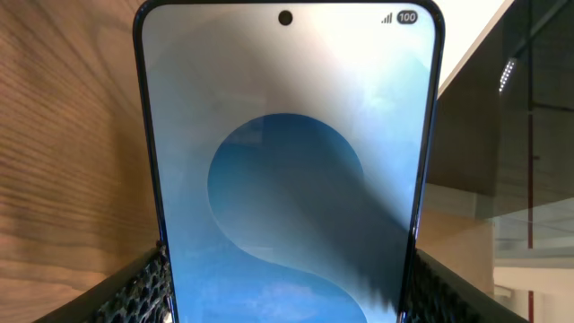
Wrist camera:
1. Tell me the horizontal and vertical moves to align the end effector with the phone located at (288, 179).
Jog 0.001 m to the right and 0.032 m up.
